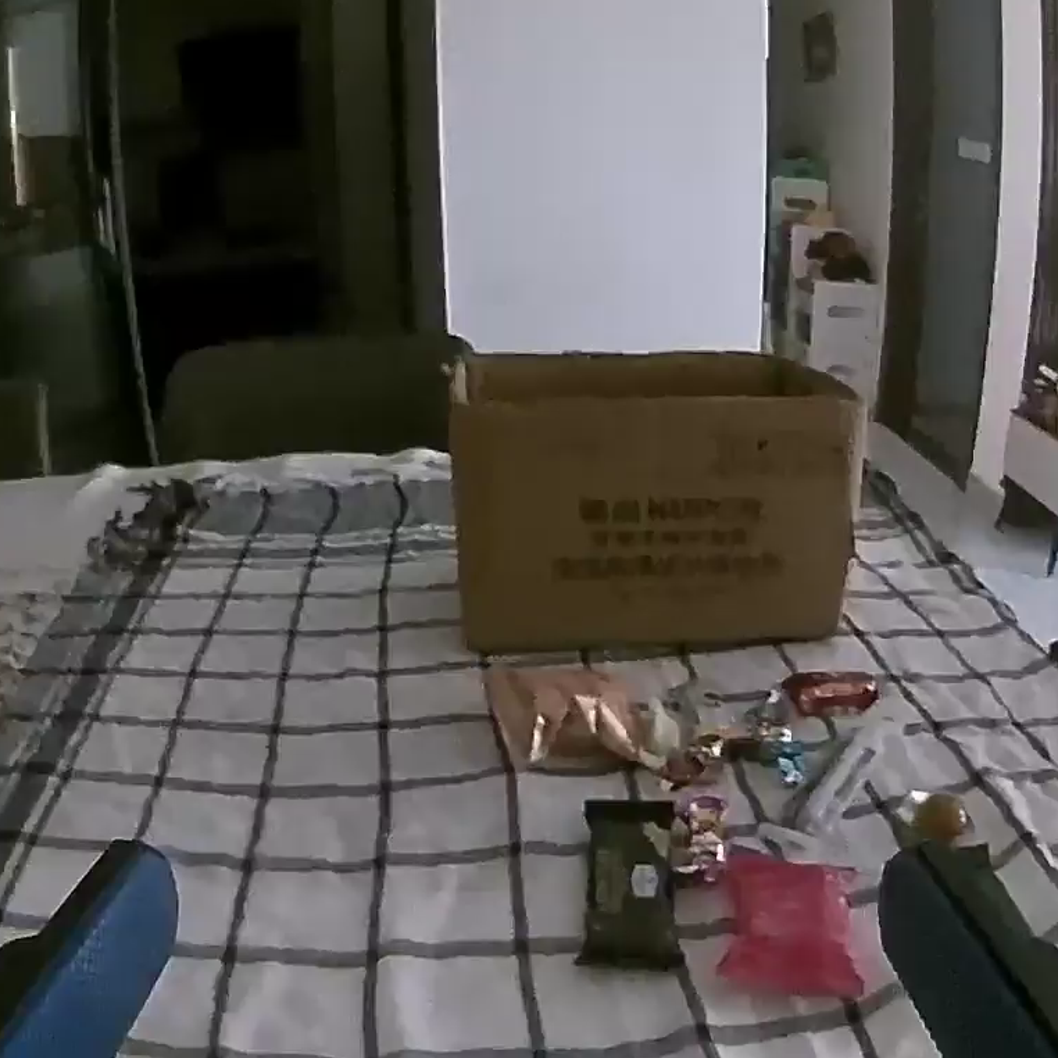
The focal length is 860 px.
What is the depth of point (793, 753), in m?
0.40
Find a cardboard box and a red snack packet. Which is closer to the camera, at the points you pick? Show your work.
Cardboard box: at (679, 497), depth ≈ 45.8 cm
Red snack packet: at (787, 911), depth ≈ 29.8 cm
Comparison: 29.8 < 45.8
Answer: red snack packet
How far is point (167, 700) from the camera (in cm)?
46.8
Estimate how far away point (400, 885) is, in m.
0.34
